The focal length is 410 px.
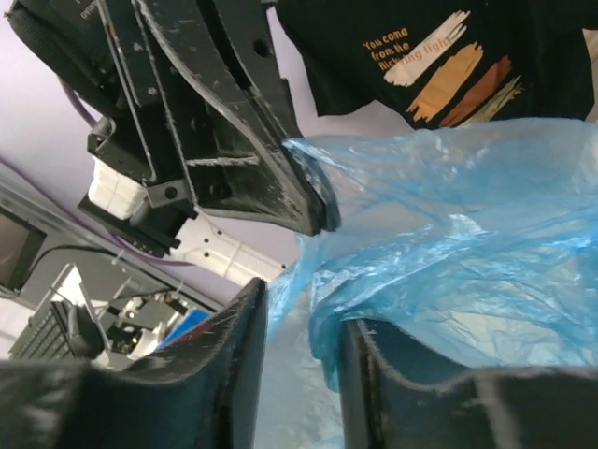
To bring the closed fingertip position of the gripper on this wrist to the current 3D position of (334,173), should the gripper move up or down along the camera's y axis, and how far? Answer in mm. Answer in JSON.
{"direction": "up", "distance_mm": 38}

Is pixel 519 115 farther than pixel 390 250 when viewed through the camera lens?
Yes

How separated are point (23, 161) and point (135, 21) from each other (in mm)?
721

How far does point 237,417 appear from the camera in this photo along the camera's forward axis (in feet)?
0.300

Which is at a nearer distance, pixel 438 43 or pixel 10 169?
pixel 438 43

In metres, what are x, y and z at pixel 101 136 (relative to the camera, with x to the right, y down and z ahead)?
(-0.145, -0.065, 0.300)

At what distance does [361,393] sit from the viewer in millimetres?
85

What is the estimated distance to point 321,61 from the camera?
693 mm

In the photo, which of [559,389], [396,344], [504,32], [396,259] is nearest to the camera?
[559,389]

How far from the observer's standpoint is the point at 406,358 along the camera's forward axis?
0.263ft

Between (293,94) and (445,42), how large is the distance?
0.305 meters

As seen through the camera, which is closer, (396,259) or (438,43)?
(396,259)

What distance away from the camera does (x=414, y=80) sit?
0.631m

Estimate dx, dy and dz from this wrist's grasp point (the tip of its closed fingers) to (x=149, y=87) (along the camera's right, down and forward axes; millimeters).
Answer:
(-64, -80, 26)

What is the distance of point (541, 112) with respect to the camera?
0.566 meters

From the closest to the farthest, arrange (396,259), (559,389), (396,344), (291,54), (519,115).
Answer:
(559,389), (396,344), (396,259), (519,115), (291,54)

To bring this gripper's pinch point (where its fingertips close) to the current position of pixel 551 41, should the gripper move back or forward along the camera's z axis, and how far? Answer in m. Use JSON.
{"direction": "forward", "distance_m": 0.318}

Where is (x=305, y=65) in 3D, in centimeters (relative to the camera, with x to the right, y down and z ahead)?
(1.1, -28.2, 71.7)

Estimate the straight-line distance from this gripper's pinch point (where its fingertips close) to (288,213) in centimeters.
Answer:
2.7

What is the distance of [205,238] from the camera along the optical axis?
0.545 meters

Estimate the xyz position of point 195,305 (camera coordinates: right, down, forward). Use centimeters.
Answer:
(-22.6, 17.7, 89.2)

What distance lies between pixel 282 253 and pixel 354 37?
0.437 m

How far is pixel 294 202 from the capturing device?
0.135 metres

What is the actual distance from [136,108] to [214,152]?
0.135 feet

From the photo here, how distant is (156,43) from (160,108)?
0.031 meters

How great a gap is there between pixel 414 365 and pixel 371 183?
0.070 meters

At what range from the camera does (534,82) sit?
21.97 inches
